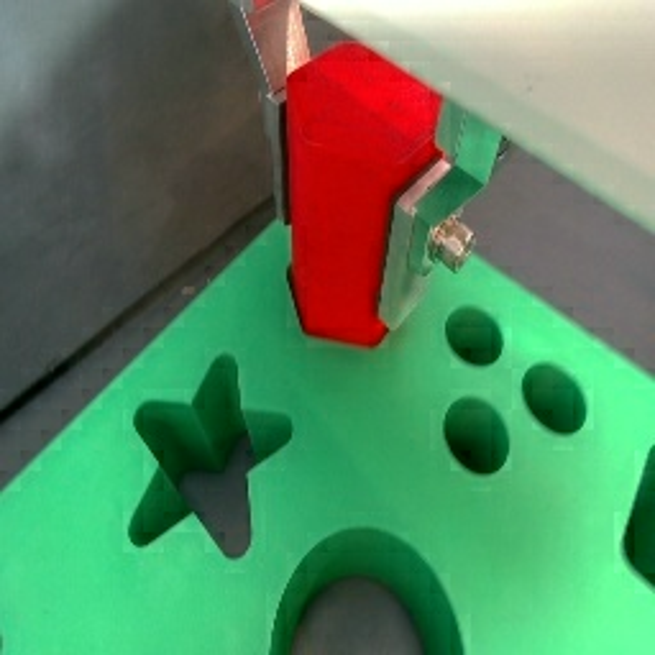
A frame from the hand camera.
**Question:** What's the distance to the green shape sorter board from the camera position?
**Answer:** 15 centimetres.

